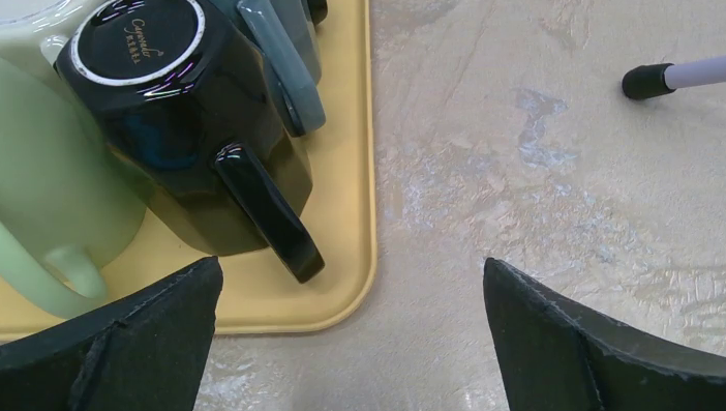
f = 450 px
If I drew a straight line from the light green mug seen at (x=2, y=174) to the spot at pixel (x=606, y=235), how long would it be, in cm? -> about 27.5 cm
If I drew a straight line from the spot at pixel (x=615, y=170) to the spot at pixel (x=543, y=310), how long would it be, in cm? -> about 18.5 cm
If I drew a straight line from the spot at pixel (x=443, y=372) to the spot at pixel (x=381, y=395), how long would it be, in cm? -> about 3.1 cm
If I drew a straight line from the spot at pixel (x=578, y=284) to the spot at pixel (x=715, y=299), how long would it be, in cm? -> about 6.6 cm
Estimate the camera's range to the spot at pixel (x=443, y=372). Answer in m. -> about 0.207 m
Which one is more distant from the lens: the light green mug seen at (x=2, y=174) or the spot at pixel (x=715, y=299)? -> the spot at pixel (x=715, y=299)
